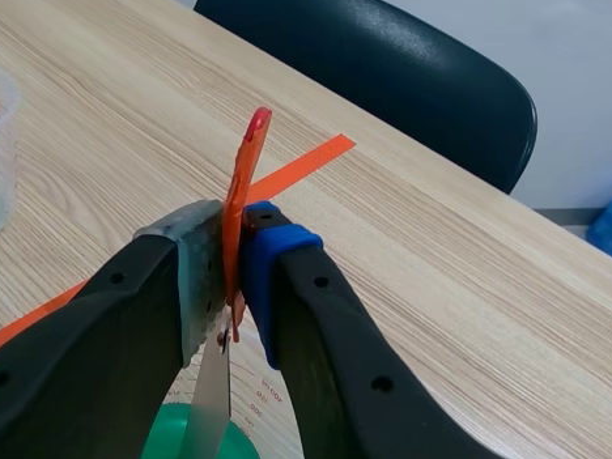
* **distance to point <545, 336> minus distance to point <565, 428>:** 0.052 meters
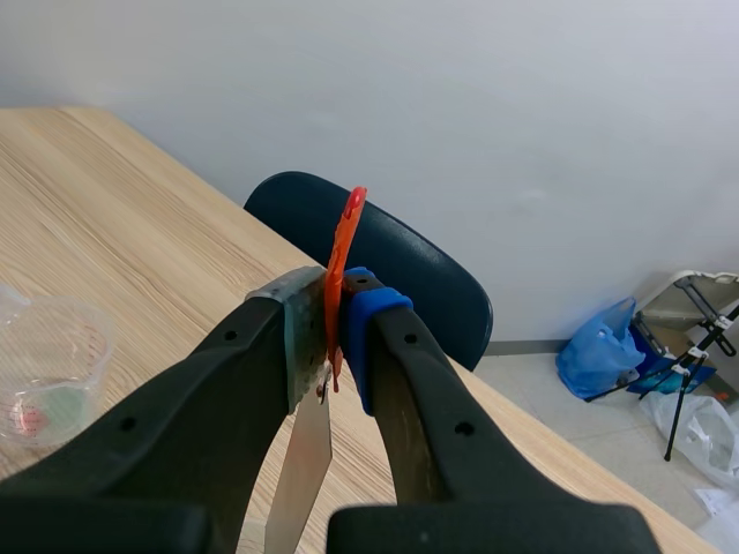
* **distance to point <703, 204> minus distance to point <439, 293>:** 0.908 meters
